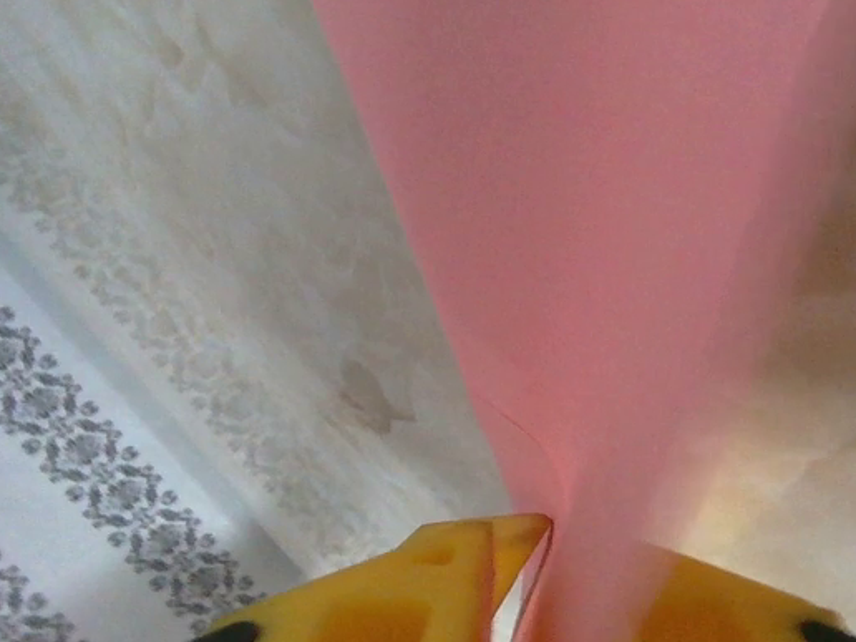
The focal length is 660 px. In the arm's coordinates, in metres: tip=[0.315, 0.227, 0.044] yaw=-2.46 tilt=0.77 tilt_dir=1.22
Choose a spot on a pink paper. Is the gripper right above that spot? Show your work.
Pink paper: at (609, 93)
Spot straight below the gripper: (653, 407)
Gap right in the picture ~ -0.014 m
Gap up in the picture ~ 0.053 m
Picture right, in the arm's axes = (cos(yaw), sin(yaw)) = (cos(-2.46), sin(-2.46)) = (-0.777, -0.630)
Picture up, in the arm's axes = (-sin(yaw), cos(yaw)) = (0.630, -0.777)
Move = gap right * picture right + gap up * picture up = -0.014 * (-0.777, -0.630) + 0.053 * (0.630, -0.777) = (0.044, -0.032) m
Target = tip + move = (0.315, 0.227) + (0.044, -0.032) = (0.359, 0.195) m
Distance to move = sqrt(0.044**2 + (-0.032)**2) = 0.054 m
Lined up (within 0.02 m)? 0.054 >= 0.02, so no
